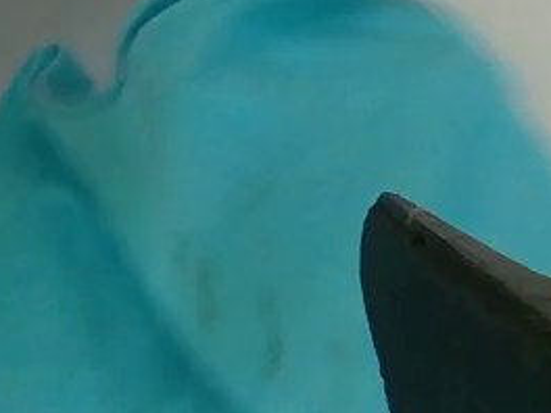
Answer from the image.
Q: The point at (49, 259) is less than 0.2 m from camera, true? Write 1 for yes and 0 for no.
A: 0
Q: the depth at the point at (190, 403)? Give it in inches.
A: 13.5 in
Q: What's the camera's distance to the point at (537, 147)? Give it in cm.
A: 40.0 cm
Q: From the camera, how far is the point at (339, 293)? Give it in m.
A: 0.362 m
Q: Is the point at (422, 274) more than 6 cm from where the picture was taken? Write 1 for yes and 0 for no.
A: 1
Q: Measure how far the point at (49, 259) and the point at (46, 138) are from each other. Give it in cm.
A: 4.5 cm
